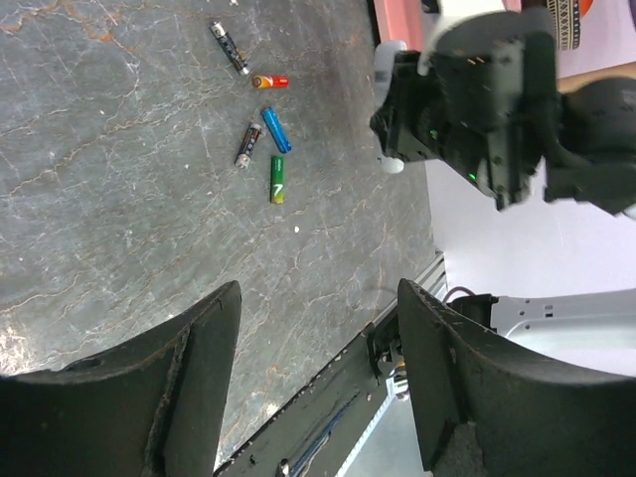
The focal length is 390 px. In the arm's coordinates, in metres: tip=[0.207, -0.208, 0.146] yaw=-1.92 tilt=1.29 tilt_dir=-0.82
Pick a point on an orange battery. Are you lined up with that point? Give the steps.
Orange battery: at (261, 81)
Spot straight below the gripper: (113, 295)
Gap right in the image ≈ 0.106 m
Gap up in the image ≈ 0.182 m
Image right, in the arm's axes = (cos(yaw), sin(yaw)) = (cos(-1.92), sin(-1.92)) = (-0.342, -0.940)
Image up, in the arm's axes = (-sin(yaw), cos(yaw)) = (0.940, -0.342)
Move = gap right * image right + gap up * image up = 0.106 * (-0.342, -0.940) + 0.182 * (0.940, -0.342) = (0.135, -0.162) m
Target = tip + move = (0.207, -0.208) + (0.135, -0.162) = (0.342, -0.370) m
Distance to move = sqrt(0.135^2 + (-0.162)^2) = 0.211 m
Lined up (within 0.02 m)? 0.211 >= 0.02, so no
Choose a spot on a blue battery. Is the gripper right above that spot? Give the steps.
Blue battery: at (270, 118)
Spot straight below the gripper: (113, 295)
Gap right in the image ≈ 0.122 m
Gap up in the image ≈ 0.155 m
Image right, in the arm's axes = (cos(yaw), sin(yaw)) = (cos(-1.92), sin(-1.92)) = (-0.342, -0.940)
Image up, in the arm's axes = (-sin(yaw), cos(yaw)) = (0.940, -0.342)
Move = gap right * image right + gap up * image up = 0.122 * (-0.342, -0.940) + 0.155 * (0.940, -0.342) = (0.104, -0.168) m
Target = tip + move = (0.207, -0.208) + (0.104, -0.168) = (0.311, -0.376) m
Distance to move = sqrt(0.104^2 + (-0.168)^2) = 0.198 m
Lined up (within 0.02 m)? 0.198 >= 0.02, so no
